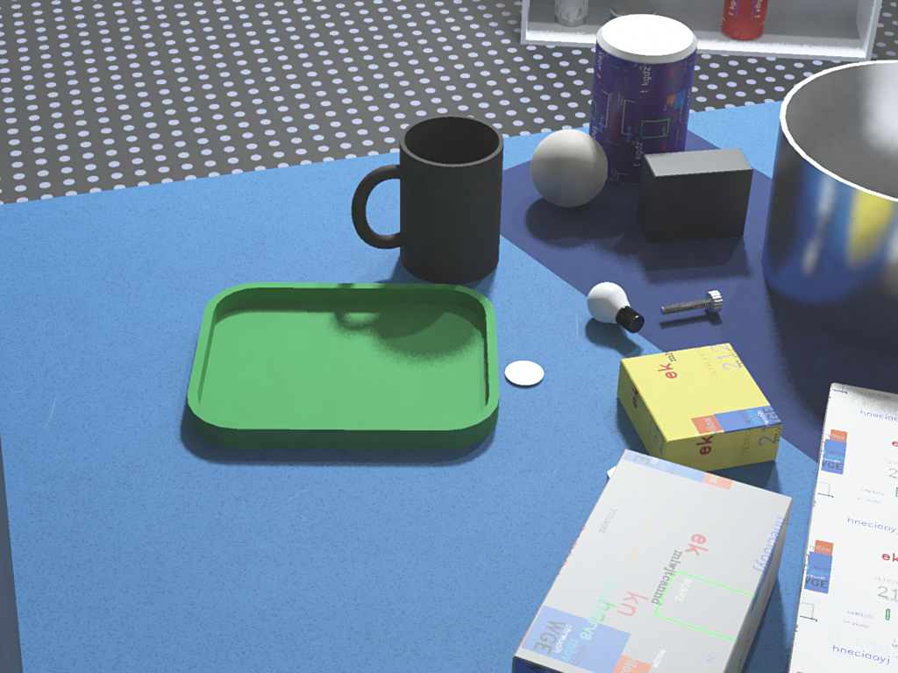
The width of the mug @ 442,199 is 10 cm.
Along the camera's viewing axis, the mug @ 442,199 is 103 cm out.
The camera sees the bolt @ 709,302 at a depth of 105 cm.
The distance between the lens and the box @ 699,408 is 93 cm.
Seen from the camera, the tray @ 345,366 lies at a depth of 100 cm.
